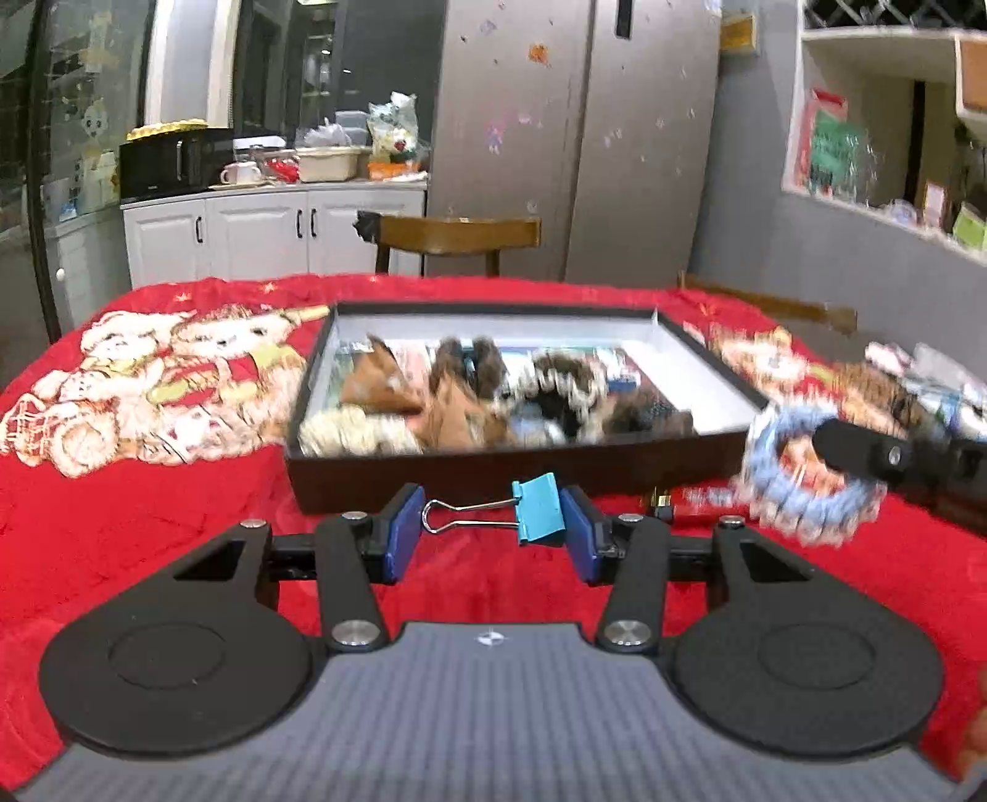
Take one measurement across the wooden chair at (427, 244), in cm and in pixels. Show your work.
Real size ≈ 37.8 cm
Edge pixels: (368, 242), (522, 249)
Size in the image = sqrt((522 - 368)^2 + (249 - 242)^2) = 154 px
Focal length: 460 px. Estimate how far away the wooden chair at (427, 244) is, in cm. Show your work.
Depth = focal length * real size / size in the image = 460 * 37.8 / 154 = 112.9 cm
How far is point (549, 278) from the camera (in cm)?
145.9
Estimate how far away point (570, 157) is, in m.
1.272
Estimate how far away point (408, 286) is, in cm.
55.2
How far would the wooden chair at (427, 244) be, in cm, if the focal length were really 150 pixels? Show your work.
Depth = focal length * real size / size in the image = 150 * 37.8 / 154 = 36.8 cm
